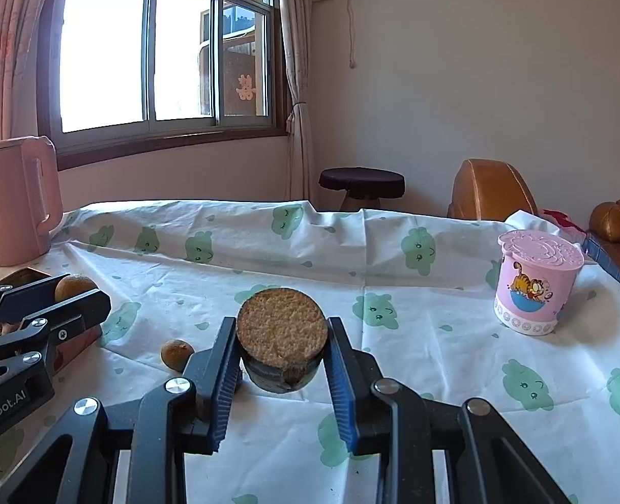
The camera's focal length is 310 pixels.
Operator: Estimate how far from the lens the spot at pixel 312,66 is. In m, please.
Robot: 2.319
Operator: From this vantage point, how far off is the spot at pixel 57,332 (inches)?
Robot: 4.0
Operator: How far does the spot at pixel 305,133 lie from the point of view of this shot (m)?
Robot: 2.292
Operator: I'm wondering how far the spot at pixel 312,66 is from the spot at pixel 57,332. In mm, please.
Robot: 2742
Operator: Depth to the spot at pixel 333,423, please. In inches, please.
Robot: 7.1
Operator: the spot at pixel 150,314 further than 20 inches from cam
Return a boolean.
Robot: false
